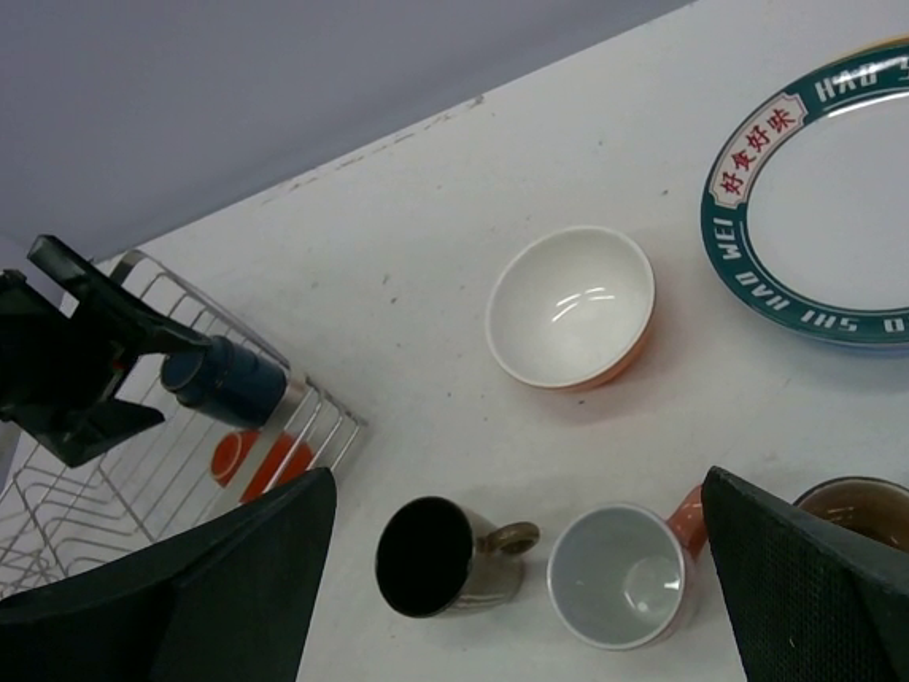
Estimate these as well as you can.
To correct an aim that landed on the pink mug at (622, 563) when the brown mug at (445, 563) was the target, which way in the image should it move, left or right?
left

When the pink mug at (622, 563) and the brown mug at (445, 563) are slid together sideways, which edge of the pink mug at (622, 563) makes contact, left or right?
left

